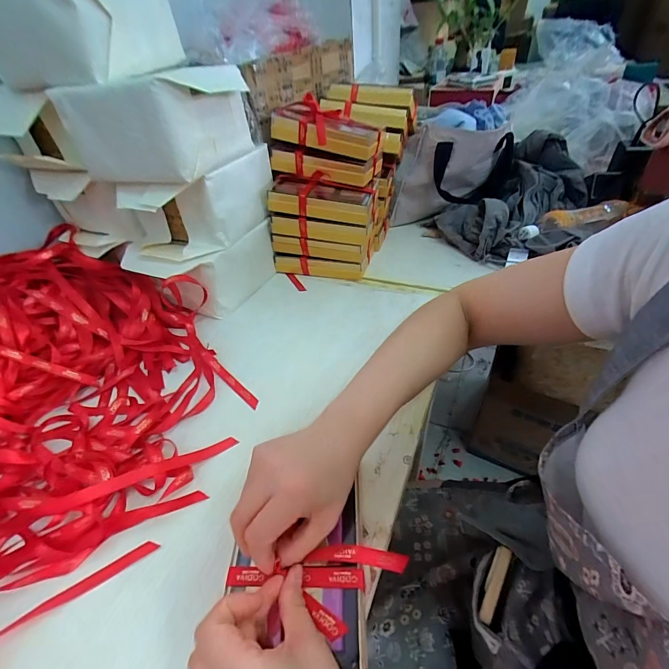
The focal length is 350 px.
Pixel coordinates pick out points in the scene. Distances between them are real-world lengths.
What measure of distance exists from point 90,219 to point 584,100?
3.240 feet

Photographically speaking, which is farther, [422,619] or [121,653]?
[422,619]

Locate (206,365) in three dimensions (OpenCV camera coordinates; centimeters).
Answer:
(-18.1, 4.4, 49.1)

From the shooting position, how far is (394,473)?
360 millimetres

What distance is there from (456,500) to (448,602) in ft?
0.424

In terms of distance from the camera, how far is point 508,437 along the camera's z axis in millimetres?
992

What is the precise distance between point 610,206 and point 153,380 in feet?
2.662

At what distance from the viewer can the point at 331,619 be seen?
0.809ft

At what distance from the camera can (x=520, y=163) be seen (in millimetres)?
687

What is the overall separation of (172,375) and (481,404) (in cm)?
82.0

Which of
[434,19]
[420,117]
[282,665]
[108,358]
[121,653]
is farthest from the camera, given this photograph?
[434,19]

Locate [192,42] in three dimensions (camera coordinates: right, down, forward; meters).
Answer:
(-0.205, -0.421, 0.502)

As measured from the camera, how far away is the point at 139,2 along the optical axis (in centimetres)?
44.8

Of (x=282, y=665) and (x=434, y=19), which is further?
(x=434, y=19)

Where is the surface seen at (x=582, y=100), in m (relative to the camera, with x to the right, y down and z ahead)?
(0.520, -0.491, 0.729)

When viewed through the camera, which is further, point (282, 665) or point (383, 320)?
point (383, 320)

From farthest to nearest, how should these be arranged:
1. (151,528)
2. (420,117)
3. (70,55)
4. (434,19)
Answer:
(434,19)
(420,117)
(70,55)
(151,528)

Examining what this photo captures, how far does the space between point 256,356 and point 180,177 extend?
0.254 metres

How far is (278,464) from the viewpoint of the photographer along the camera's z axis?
0.835 ft

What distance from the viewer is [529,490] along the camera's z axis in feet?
1.565

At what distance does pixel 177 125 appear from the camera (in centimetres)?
41.2

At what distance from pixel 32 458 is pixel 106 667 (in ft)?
0.763

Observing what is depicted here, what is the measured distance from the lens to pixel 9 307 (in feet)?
1.517
